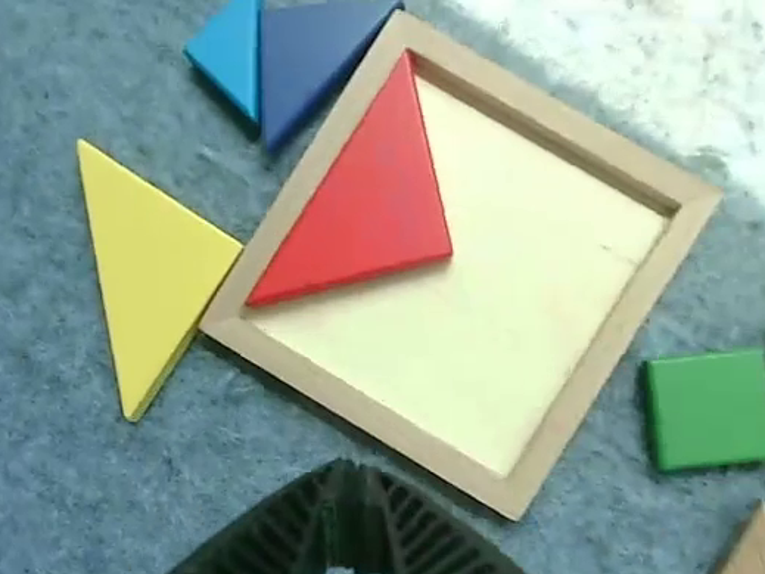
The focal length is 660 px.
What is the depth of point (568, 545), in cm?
21.8
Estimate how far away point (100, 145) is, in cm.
23.6
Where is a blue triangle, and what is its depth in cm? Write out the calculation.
Position in the image: (229, 59)
Opposite edges: (190, 61), (258, 62)
Apparent size = √((258 − 190)² + (62 − 61)²) = 68 px
True size ≈ 2.3 cm
Distance = focal length × true size / apparent size = 660 × 2.3 / 68 = 22.3 cm
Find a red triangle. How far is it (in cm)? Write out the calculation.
Position in the image: (366, 205)
Opposite edges: (325, 176), (450, 255)
Apparent size = √((450 − 325)² + (255 − 176)²) = 148 px
True size ≈ 4.9 cm
Distance = focal length × true size / apparent size = 660 × 4.9 / 148 = 21.9 cm
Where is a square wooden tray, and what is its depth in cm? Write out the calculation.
Position in the image: (591, 371)
Opposite edges: (358, 427), (557, 101)
Apparent size = √((557 − 358)² + (427 − 101)²) = 382 px
True size ≈ 12.5 cm
Distance = focal length × true size / apparent size = 660 × 12.5 / 382 = 21.6 cm
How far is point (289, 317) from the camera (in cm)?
22.5
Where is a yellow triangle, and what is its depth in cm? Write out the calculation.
Position in the image: (146, 273)
Opposite edges: (97, 282), (235, 258)
Apparent size = √((235 − 97)² + (282 − 258)²) = 140 px
True size ≈ 4.8 cm
Distance = focal length × true size / apparent size = 660 × 4.8 / 140 = 22.6 cm
